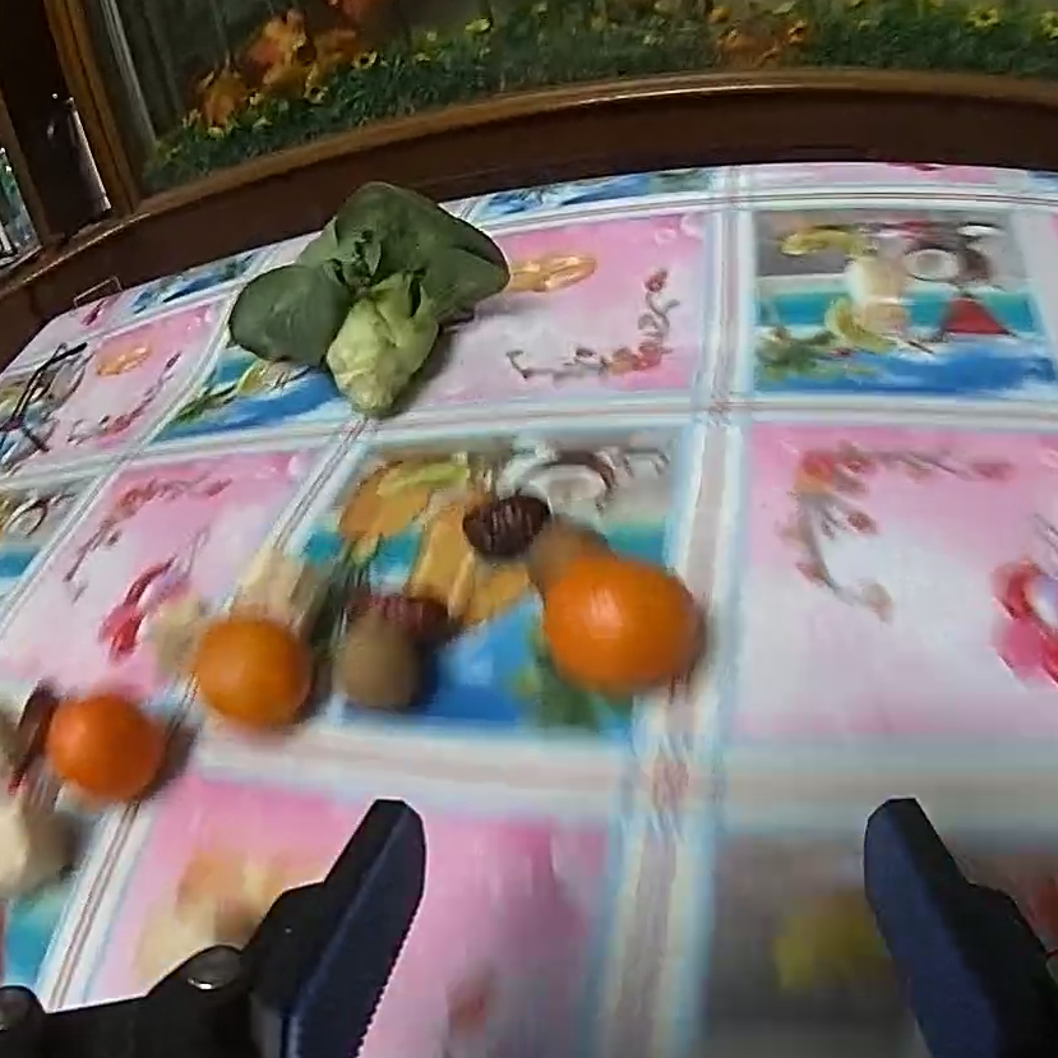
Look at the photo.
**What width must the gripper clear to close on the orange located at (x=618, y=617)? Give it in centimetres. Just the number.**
3

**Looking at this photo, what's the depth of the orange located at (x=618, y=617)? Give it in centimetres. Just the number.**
16

